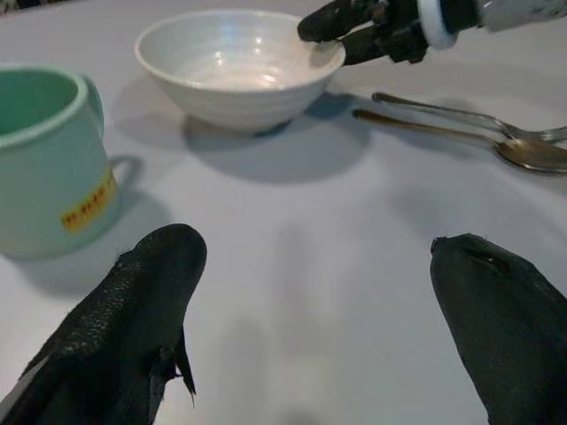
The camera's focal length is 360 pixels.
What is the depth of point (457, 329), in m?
0.088
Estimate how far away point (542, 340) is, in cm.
6.1
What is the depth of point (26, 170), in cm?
15.7
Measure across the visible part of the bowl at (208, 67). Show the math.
Actual size ~ 13.0 cm
Endpoints: (139, 61), (331, 78)
Apparent size = sqrt((331 - 139)**2 + (78 - 61)**2) = 193 px
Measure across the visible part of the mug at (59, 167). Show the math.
Actual size ~ 10.0 cm
Endpoints: (59, 68), (59, 253)
Apparent size = 253 - 68 = 185 px
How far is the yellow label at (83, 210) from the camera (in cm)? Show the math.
Actual size ~ 3.9 cm
Endpoints: (66, 228), (114, 180)
Apparent size = sqrt((114 - 66)**2 + (228 - 180)**2) = 68 px
Depth = focal length * actual size / apparent size = 360 * 3.9 / 68 = 20.6 cm
